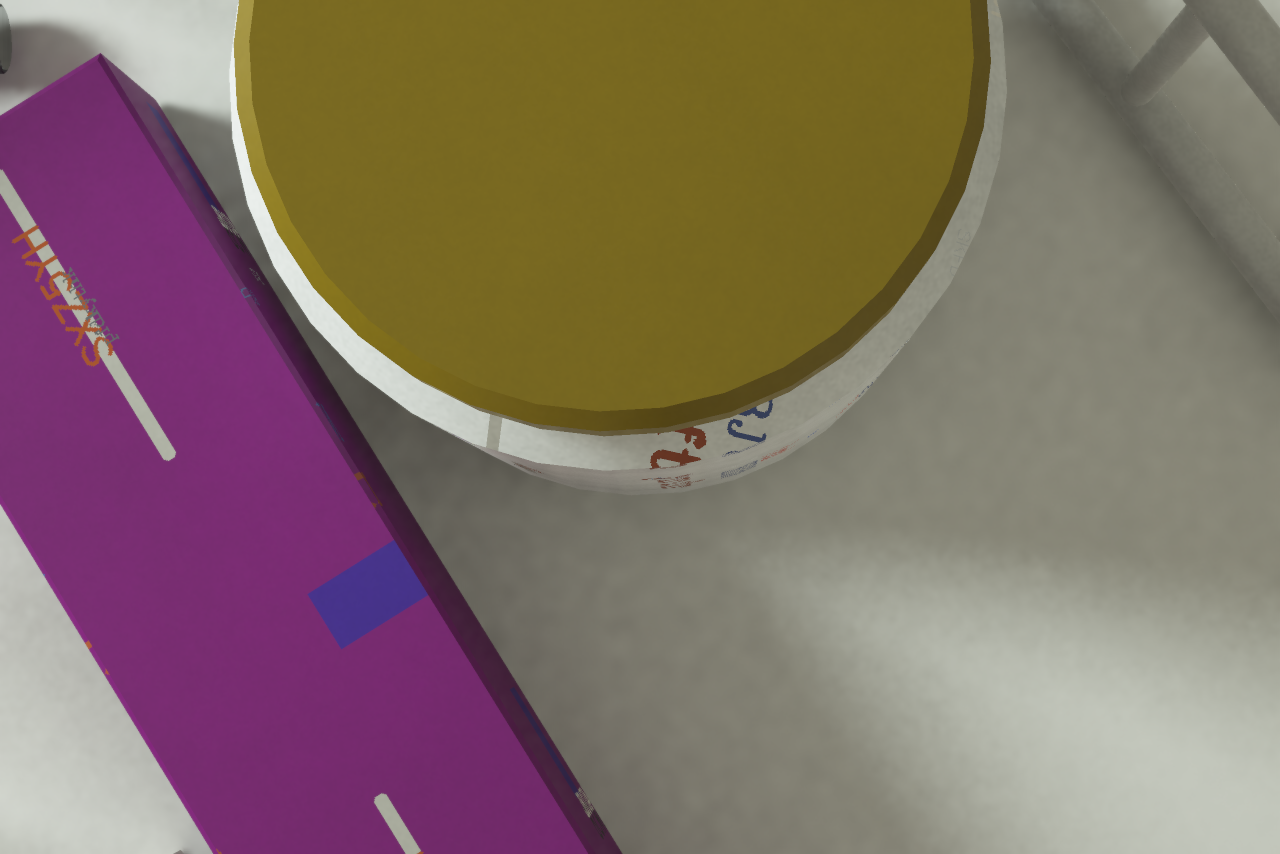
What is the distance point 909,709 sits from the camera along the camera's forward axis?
42.5cm

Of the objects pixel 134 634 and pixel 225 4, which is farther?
pixel 225 4

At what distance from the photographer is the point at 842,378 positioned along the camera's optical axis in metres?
0.320

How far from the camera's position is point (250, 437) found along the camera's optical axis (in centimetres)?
38.9

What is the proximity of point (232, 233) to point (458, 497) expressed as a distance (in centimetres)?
5.1

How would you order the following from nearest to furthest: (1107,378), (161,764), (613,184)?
(613,184) → (161,764) → (1107,378)

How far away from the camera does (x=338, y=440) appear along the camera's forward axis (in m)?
0.389

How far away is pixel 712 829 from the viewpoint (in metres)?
0.425

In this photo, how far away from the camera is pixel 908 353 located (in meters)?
0.428

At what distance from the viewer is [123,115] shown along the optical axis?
391mm

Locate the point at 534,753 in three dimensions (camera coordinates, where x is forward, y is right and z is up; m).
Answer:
(0.387, -0.014, -0.044)

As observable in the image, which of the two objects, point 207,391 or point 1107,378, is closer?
point 207,391

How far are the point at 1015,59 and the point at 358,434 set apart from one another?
0.113 m

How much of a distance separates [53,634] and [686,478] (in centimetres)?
11.4

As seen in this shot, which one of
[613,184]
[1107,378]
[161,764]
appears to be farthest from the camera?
[1107,378]

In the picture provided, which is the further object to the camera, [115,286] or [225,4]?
[225,4]

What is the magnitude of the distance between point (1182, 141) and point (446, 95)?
0.501ft

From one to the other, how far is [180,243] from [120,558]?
0.044 metres

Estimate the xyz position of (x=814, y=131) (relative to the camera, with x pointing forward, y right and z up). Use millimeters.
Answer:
(303, 18, 31)

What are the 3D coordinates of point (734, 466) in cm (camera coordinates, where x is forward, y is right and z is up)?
(36.7, 1.2, -0.5)

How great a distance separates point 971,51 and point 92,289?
142mm

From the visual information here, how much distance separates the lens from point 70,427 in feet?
1.278

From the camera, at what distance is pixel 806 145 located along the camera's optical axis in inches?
11.94
